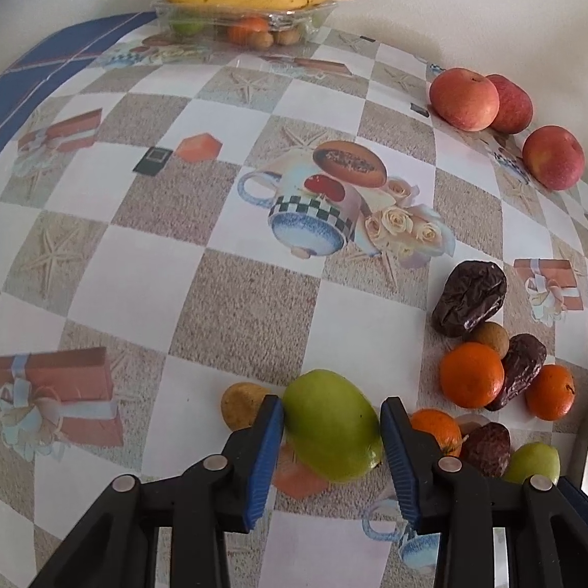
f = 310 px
[request] If the photo were rotated 90 degrees counterclockwise, would the green fruit at pixel <332, 426> appear above or below the small brown nut-like fruit at pixel <241, 400>?
[reply] above
[request] If a line-scan sensor read this frame column by column starting from the right edge, which would it capture first, the small brown nut-like fruit at pixel <241, 400> or the green fruit at pixel <332, 426>?
[reply] the green fruit
